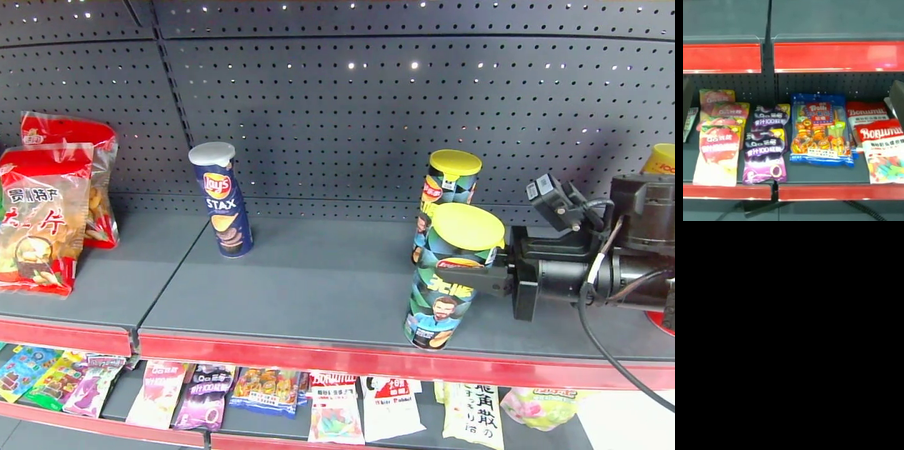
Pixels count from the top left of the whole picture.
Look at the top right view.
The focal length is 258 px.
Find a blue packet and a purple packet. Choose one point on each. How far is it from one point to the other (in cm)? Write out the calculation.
Blue packet: at (821, 128), depth ≈ 69.7 cm
Purple packet: at (764, 150), depth ≈ 67.4 cm
Difference in the image plane ≈ 16.1 cm
Depth difference = 69.7 - 67.4 = 2.3 cm
Total distance = sqrt(difference in the image plane^2 + depth difference^2) = sqrt(16.1^2 + 2.3^2) = 16.3 cm
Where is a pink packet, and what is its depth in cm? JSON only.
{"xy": [719, 146], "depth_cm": 66.8}
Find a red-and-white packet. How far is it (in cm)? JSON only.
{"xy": [880, 150], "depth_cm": 65.1}
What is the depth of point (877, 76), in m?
0.763
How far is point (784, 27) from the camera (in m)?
0.365
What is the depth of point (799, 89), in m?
0.794
